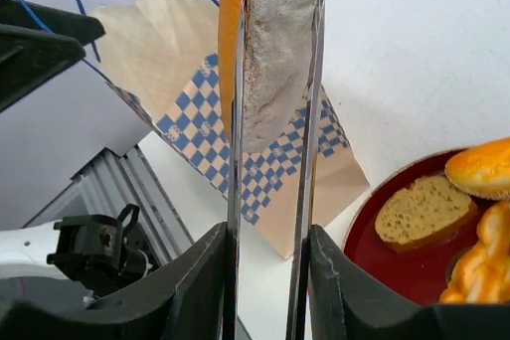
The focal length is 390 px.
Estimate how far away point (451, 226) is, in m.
0.43
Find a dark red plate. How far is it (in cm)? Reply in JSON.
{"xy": [415, 273], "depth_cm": 44.1}
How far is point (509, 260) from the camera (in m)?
0.38
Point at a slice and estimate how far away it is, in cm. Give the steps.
Position in the image: (421, 214)
Edge pixels: (382, 238), (460, 190)
Apparent span = √((460 - 382)² + (238 - 190)²) = 92 px
True span ≈ 10.2 cm
Distance from the camera = focal length × true span / apparent span = 390 × 10.2 / 92 = 43.2 cm
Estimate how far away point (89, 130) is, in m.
0.74
